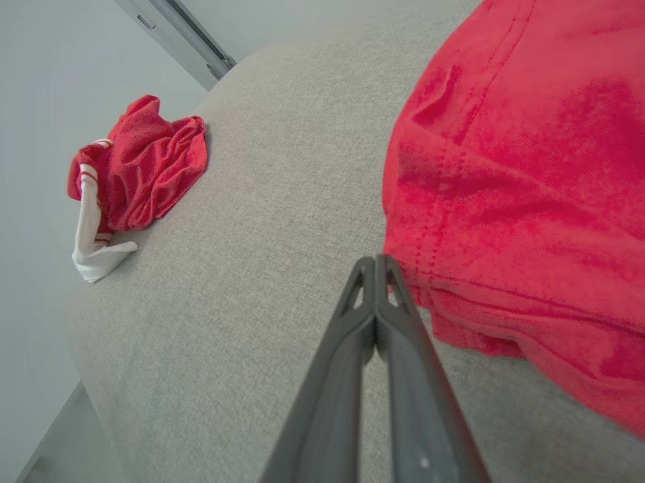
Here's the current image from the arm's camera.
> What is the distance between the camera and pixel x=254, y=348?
Approximately 19.8 centimeters
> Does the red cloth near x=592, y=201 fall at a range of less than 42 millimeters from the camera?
No
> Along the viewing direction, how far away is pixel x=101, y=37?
Approximately 76.4 centimeters
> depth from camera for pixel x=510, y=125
Approximately 9.4 centimeters
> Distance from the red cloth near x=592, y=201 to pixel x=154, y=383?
Approximately 28.2 centimeters
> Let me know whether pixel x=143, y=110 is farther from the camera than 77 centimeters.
No
